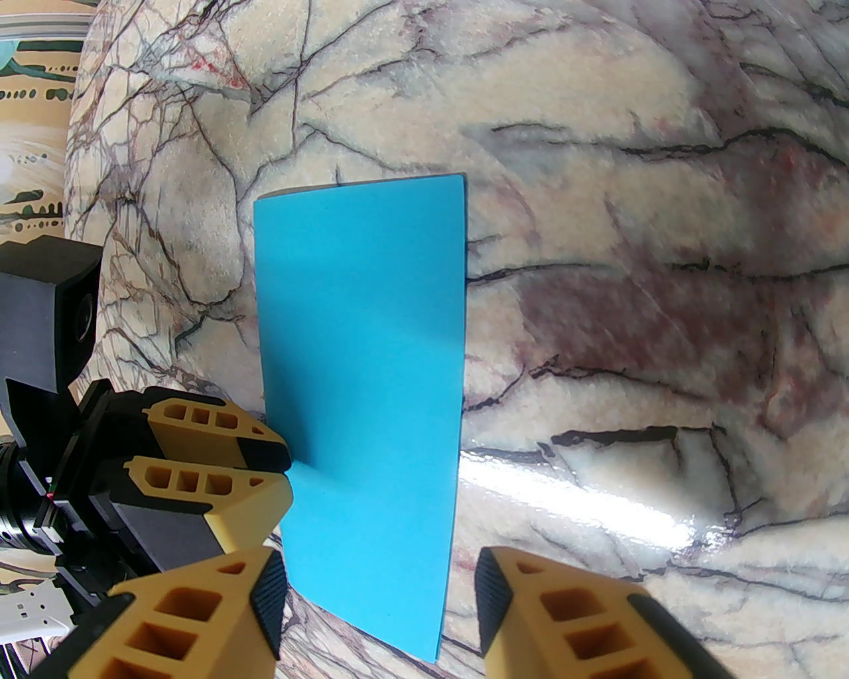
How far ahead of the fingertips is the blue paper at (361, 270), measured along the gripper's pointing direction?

85 mm

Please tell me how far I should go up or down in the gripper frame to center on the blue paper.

38 mm up

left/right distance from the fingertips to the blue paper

10 mm to the left

